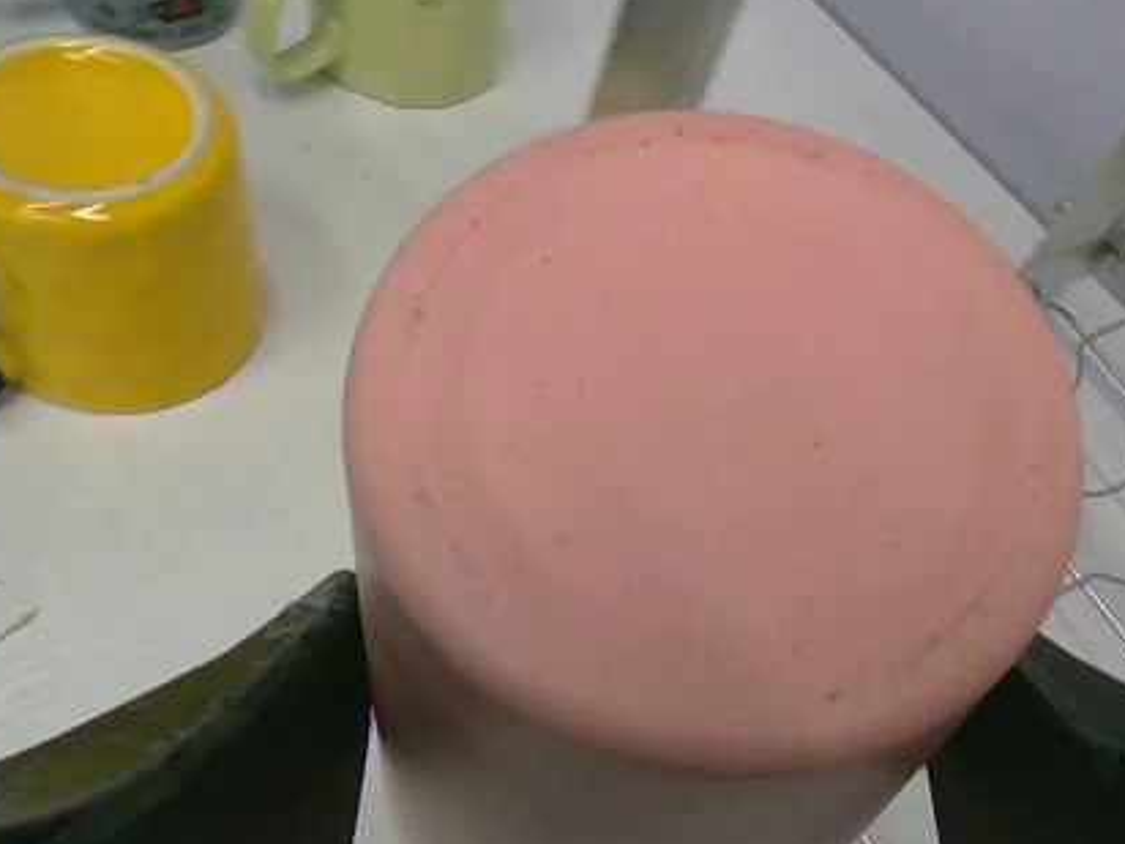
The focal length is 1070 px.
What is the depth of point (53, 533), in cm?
31.7
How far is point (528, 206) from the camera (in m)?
0.089
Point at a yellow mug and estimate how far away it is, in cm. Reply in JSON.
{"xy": [80, 170], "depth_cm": 28.9}
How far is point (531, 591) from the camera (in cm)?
7.4
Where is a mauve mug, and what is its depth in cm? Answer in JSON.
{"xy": [711, 424], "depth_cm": 8.1}
